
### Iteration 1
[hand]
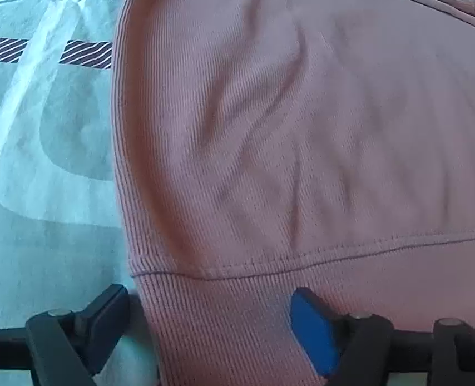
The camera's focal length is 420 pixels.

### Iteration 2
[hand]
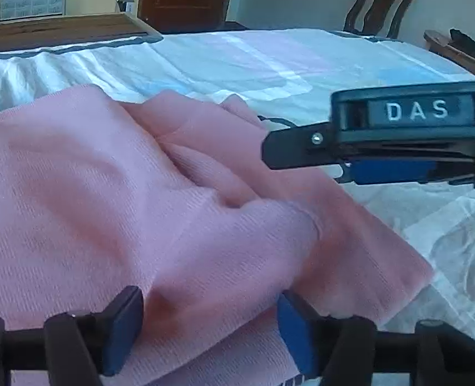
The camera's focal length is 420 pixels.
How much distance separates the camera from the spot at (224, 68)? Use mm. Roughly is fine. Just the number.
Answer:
496
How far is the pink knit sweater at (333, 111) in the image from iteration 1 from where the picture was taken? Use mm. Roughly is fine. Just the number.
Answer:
230
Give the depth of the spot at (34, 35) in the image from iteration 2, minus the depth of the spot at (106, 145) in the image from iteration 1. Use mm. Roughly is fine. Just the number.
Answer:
1305
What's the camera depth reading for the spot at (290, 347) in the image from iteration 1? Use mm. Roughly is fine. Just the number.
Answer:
152
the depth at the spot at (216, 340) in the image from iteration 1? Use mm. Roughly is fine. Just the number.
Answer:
146
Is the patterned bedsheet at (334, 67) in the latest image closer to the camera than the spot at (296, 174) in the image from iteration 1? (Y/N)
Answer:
N
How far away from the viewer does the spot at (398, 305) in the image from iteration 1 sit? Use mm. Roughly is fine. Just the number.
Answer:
172
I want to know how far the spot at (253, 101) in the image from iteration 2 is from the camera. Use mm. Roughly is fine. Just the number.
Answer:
436
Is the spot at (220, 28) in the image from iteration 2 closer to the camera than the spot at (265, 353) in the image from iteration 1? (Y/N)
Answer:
N
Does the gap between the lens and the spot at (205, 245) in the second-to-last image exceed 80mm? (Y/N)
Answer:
Y
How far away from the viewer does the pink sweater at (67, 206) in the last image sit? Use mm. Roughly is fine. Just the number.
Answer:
186
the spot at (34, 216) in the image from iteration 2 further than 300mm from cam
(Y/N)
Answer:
N
